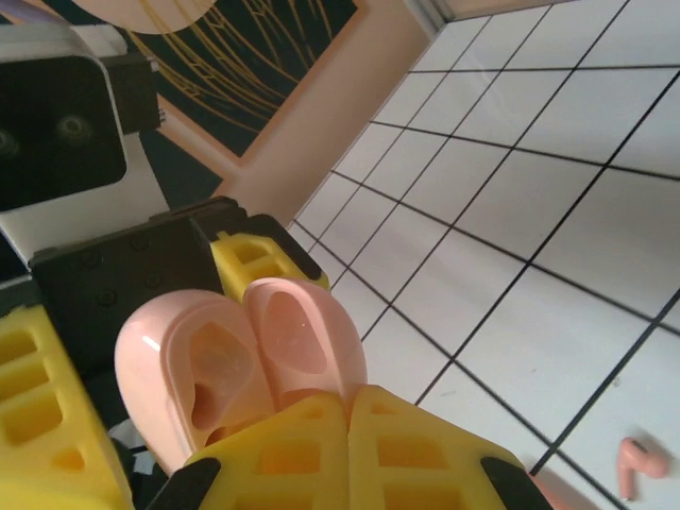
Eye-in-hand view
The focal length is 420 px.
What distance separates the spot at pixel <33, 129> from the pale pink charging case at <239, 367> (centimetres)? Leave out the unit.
8.5

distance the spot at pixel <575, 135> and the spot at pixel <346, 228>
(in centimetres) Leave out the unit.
28.2

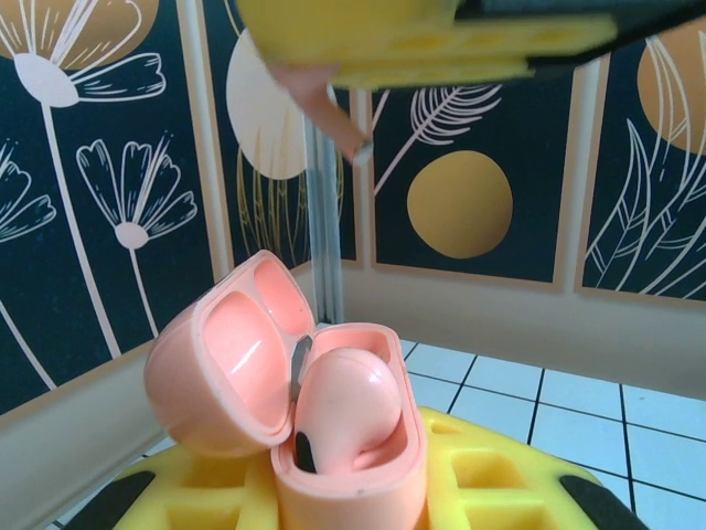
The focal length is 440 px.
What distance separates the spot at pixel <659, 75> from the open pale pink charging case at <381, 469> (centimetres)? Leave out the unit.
68.9

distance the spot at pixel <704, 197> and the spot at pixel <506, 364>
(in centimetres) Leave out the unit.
34.5

